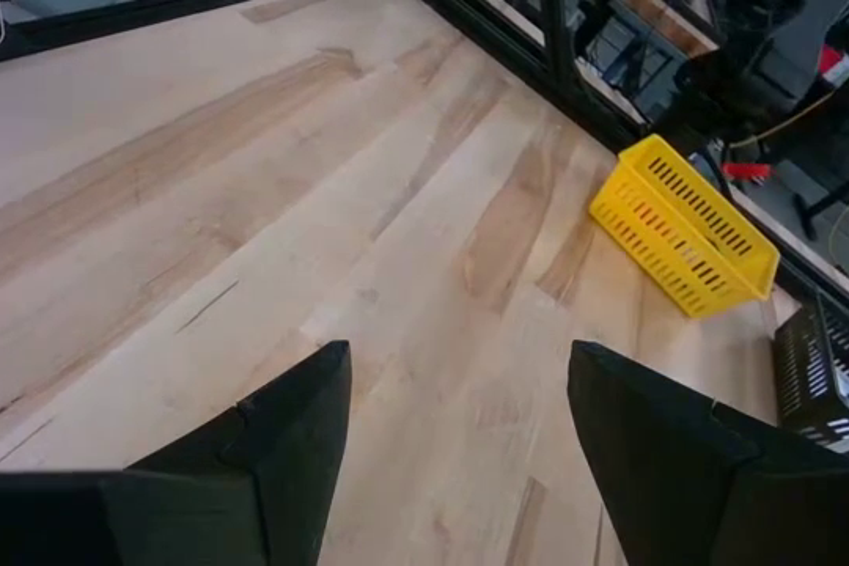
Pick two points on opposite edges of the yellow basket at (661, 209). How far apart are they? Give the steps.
True size ≈ 13.9 cm
Edges: (617, 166), (750, 300)
Size in the image = √((750 − 617)² + (300 − 166)²) = 189 px
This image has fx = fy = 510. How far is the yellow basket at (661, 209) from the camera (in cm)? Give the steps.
Depth = focal length × true size / size in the image = 510 × 13.9 / 189 = 37.5 cm
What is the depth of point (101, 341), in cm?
18.6
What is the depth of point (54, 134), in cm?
22.5
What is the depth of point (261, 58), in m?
0.333
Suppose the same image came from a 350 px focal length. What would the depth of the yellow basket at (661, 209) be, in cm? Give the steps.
Depth = focal length × true size / size in the image = 350 × 13.9 / 189 = 25.7 cm
